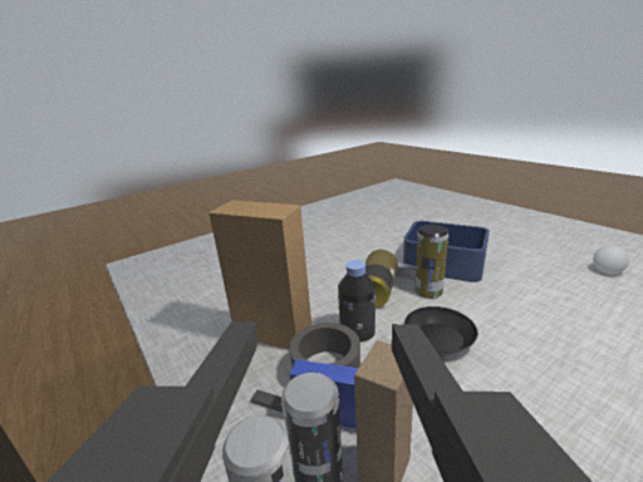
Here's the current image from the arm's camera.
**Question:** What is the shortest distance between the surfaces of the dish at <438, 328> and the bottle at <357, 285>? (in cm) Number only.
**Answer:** 5

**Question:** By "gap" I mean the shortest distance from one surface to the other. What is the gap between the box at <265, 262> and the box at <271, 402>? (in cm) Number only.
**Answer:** 9

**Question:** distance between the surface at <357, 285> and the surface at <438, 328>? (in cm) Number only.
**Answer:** 17

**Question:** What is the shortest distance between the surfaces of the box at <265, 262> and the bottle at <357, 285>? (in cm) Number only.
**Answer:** 5

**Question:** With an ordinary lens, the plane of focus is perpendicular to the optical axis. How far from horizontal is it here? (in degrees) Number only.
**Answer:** 65

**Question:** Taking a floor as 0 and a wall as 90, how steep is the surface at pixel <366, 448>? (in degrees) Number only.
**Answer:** 90

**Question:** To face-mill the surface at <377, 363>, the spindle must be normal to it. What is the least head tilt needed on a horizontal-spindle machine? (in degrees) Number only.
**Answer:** 90

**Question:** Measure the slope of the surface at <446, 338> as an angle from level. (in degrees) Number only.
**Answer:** 0

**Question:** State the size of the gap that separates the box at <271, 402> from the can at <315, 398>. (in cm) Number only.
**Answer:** 7

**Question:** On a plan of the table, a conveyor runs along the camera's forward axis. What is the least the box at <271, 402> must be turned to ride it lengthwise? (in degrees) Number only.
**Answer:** 66

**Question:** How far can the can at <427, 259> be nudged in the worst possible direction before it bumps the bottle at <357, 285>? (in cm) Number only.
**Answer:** 13

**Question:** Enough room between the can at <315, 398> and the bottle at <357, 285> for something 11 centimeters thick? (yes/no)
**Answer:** yes

